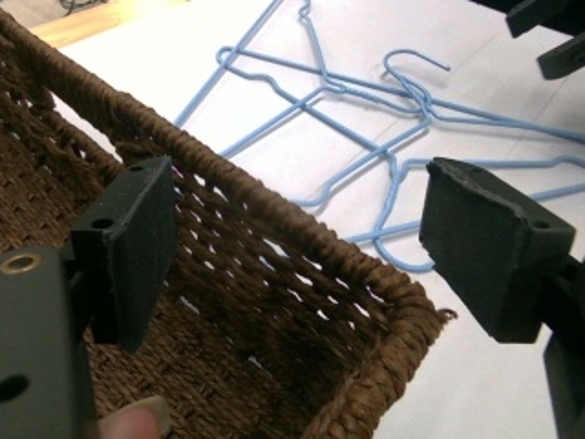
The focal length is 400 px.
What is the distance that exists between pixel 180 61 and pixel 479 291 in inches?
14.65

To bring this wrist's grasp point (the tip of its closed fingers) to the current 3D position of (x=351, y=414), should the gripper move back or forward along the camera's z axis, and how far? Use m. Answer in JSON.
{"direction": "back", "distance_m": 0.019}

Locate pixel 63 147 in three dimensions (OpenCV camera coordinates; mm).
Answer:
(-136, -43, 228)

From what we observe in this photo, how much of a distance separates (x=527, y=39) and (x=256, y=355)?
49.9 centimetres

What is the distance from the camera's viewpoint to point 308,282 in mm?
140

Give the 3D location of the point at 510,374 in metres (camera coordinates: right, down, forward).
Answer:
(0.120, 0.085, 0.223)

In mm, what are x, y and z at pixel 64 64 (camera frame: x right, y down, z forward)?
(-106, -72, 179)

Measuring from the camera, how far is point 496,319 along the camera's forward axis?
0.284 ft

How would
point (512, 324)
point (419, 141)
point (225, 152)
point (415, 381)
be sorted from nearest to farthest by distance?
1. point (512, 324)
2. point (415, 381)
3. point (225, 152)
4. point (419, 141)

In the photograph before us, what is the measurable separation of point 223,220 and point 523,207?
10.3cm

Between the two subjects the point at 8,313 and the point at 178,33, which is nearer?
the point at 8,313

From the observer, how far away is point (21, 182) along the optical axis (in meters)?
0.27

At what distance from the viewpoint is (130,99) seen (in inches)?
6.43

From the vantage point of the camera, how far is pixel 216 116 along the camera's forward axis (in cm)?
33.7

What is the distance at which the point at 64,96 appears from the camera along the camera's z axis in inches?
7.58

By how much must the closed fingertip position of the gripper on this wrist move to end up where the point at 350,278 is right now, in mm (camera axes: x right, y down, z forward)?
(18, 22, 13)

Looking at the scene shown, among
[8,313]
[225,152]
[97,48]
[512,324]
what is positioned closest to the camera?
[8,313]

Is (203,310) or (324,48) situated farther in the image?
(324,48)

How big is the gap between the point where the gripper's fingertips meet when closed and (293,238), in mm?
24

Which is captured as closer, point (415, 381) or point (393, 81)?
point (415, 381)

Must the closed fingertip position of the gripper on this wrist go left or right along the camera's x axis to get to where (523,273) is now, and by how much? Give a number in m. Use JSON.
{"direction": "right", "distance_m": 0.047}

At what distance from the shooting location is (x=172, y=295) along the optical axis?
22.6 cm

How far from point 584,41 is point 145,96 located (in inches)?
13.46

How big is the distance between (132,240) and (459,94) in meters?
0.40

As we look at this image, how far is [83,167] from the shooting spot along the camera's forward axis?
0.714 ft

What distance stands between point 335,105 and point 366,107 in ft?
0.10

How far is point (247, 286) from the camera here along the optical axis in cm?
16.5
